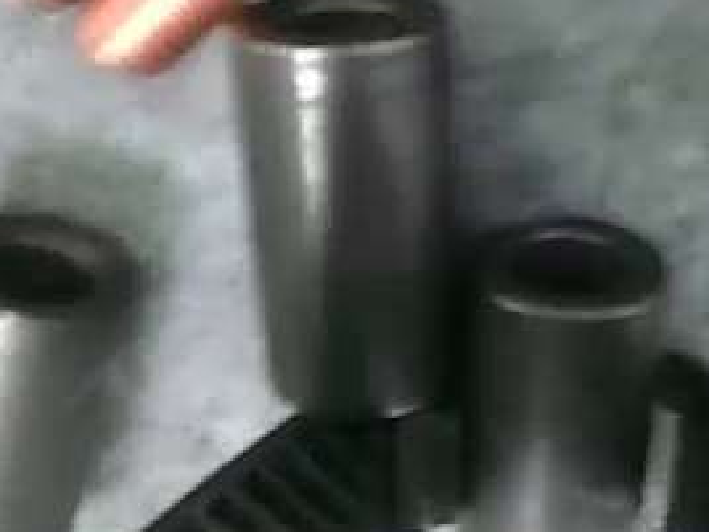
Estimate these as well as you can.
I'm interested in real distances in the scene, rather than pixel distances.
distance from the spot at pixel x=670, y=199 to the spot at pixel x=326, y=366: 3.5 centimeters
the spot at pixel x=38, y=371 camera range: 10.9 centimeters
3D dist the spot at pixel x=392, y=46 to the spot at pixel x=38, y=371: 4.5 centimeters
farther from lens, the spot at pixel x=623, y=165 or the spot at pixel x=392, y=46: The spot at pixel x=623, y=165
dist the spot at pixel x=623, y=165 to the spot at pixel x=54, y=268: 5.2 centimeters
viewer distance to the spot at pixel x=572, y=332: 9.7 centimeters
